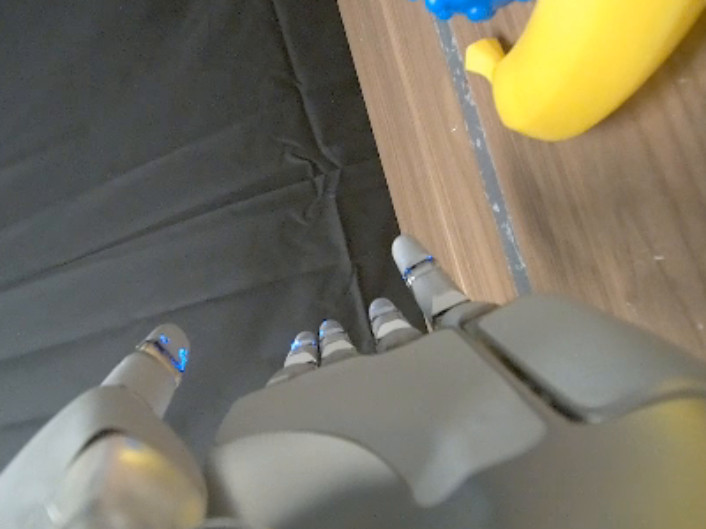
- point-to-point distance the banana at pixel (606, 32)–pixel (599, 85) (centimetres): 1.5
